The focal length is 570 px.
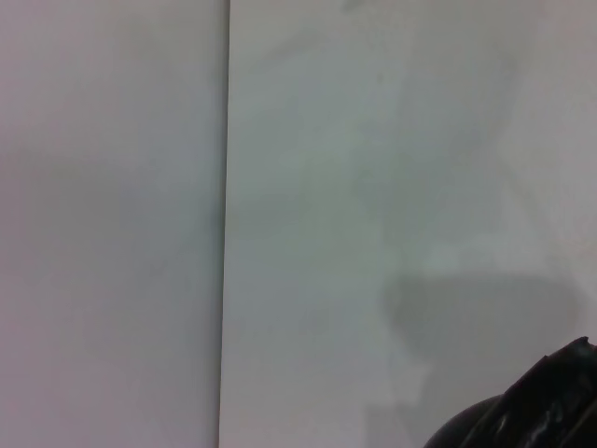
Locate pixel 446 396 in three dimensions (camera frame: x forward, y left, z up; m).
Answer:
(0.347, -0.093, -0.103)

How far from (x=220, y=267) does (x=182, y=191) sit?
7.3cm

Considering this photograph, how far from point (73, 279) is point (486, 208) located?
0.256 m

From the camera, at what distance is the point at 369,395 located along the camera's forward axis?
0.375 meters

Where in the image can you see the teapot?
(546,406)

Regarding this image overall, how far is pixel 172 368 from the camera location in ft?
1.332

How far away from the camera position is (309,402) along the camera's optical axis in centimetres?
39.9

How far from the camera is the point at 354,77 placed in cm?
42.8

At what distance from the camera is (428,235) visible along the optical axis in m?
0.372

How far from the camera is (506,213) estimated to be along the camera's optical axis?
1.139 ft

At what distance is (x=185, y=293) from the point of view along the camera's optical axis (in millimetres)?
428

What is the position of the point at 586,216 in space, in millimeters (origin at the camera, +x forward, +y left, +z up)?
(323, -165, 6)

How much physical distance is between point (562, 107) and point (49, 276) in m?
0.316

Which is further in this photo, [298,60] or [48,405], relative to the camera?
[298,60]

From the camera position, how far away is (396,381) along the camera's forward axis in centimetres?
36.6

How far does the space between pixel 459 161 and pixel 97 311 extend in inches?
9.79
